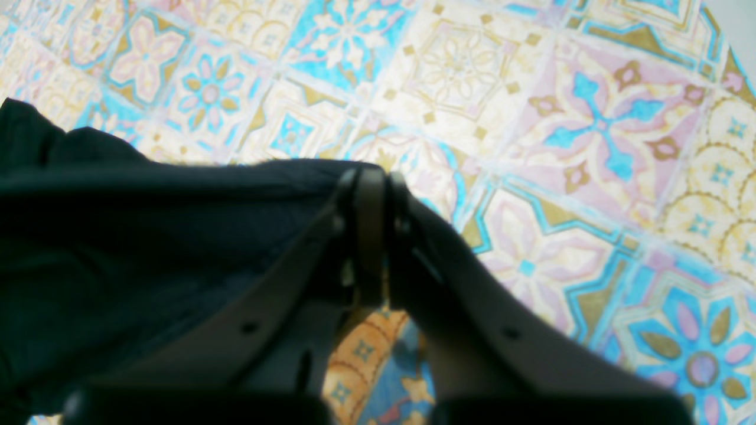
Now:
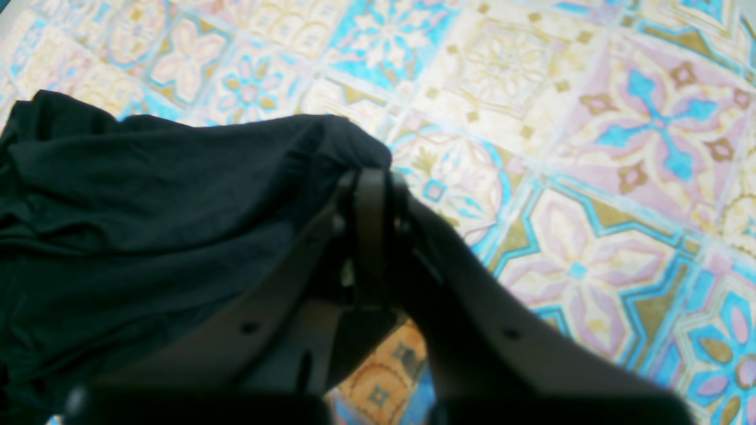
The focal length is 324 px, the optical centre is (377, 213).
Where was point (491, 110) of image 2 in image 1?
[447, 112]
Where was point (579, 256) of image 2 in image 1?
[528, 254]
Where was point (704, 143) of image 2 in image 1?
[646, 143]
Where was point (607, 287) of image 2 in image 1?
[553, 283]
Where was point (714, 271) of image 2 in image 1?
[655, 266]
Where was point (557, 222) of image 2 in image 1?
[508, 221]
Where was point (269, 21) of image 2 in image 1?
[228, 19]
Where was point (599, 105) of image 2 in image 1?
[546, 107]
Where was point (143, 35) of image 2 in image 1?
[102, 34]
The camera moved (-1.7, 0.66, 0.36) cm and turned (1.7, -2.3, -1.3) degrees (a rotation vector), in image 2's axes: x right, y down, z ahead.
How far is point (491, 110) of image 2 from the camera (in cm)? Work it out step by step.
In image 1: (447, 112)
Lens distortion: small
Without the rotation = (447, 112) rotated by (-1.7, 2.3, 1.3) degrees = (462, 123)
Disparity in x = 462 - 491 = -29 px
Pixels from centre = 462 - 377 = 85 px
Depth = (focal length * move right - pixels from centre * move ahead) / disparity = (324 * (-1.7) - 85 * 0.36) / (-29) = (-550.8 - 30.6) / (-29) = -581.4 / (-29) = 20.0 cm
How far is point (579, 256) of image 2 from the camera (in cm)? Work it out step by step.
In image 1: (528, 254)
Lens distortion: small
Without the rotation = (528, 254) rotated by (-1.7, 2.3, 1.3) degrees = (544, 268)
Disparity in x = 544 - 579 = -35 px
Pixels from centre = 544 - 377 = 167 px
Depth = (focal length * move right - pixels from centre * move ahead) / disparity = (324 * (-1.7) - 167 * 0.36) / (-35) = (-550.8 - 60.12) / (-35) = -610.92 / (-35) = 17.5 cm
